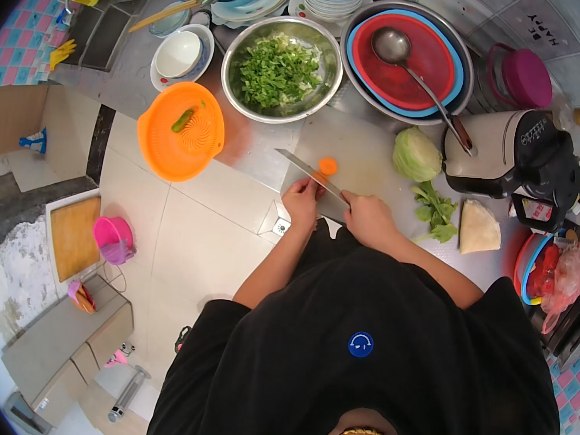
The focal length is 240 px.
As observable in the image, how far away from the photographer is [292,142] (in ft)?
1.755

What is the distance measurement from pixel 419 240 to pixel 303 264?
13.11 inches

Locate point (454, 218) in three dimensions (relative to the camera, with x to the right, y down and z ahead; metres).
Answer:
(0.449, 0.003, 0.536)

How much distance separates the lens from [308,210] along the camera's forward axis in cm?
48.2

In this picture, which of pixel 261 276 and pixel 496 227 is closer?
pixel 261 276

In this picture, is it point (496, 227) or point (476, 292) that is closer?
point (476, 292)

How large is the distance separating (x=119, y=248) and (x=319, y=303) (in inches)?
73.88

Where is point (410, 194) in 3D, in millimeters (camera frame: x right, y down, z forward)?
(292, -57, 523)

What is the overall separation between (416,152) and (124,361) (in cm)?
356.2

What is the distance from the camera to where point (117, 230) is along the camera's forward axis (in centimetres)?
148.8

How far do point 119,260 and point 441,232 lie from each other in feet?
6.902

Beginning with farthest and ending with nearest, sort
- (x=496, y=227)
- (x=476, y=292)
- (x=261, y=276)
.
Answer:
(x=496, y=227) > (x=261, y=276) > (x=476, y=292)

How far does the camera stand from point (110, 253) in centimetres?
157.7

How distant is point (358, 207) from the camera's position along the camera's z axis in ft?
1.257

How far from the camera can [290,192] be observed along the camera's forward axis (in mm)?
505

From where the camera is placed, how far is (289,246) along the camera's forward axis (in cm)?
44.0

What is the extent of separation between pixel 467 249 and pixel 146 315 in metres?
2.771

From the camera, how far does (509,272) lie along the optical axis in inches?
20.63

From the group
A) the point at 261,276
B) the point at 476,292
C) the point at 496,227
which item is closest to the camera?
the point at 476,292

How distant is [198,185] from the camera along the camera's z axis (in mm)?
1467

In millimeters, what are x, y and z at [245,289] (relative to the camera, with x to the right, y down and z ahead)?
(-80, 126, 398)

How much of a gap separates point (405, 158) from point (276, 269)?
0.329m
